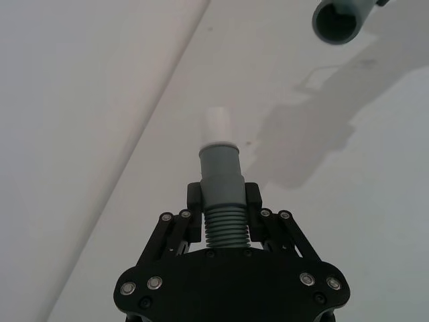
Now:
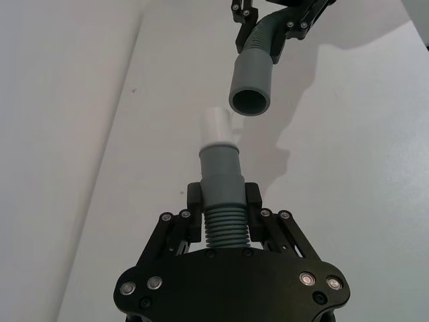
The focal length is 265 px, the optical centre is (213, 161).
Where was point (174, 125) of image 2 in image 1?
[251, 75]
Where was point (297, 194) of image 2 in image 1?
[387, 176]
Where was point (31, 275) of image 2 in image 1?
[82, 187]
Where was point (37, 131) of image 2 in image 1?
[113, 46]
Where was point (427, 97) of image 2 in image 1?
out of view
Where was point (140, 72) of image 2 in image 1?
[220, 16]
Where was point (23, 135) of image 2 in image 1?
[100, 45]
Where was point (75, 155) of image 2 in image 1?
[141, 83]
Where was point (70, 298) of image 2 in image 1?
[116, 219]
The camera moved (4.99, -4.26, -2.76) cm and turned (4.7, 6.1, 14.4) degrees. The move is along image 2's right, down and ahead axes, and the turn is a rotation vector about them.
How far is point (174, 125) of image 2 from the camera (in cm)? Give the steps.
Same point in image 1: (251, 75)
Lens distortion: small
Without the rotation = (251, 75) rotated by (-4.7, -6.1, -14.4) degrees = (203, 96)
Parallax in x = 203 − 174 = 29 px
Pixels from centre = 203 − 213 = -10 px
Depth = (focal length × move right − pixels from centre × move ahead) ÷ parallax = (265 × 4.99 − (-10) × (-2.76)) ÷ 29 = (1322.35 − 27.6) ÷ 29 = 1294.75 ÷ 29 = 44.6 cm
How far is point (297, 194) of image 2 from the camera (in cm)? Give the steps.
Same point in image 1: (387, 176)
Lens distortion: small
Without the rotation = (387, 176) rotated by (-4.7, -6.1, -14.4) degrees = (351, 158)
Parallax in x = 351 − 297 = 54 px
Pixels from centre = 351 − 213 = 138 px
Depth = (focal length × move right − pixels from centre × move ahead) ÷ parallax = (265 × 4.99 − 138 × (-2.76)) ÷ 54 = (1322.35 − (-380.88)) ÷ 54 = 1703.23 ÷ 54 = 31.5 cm
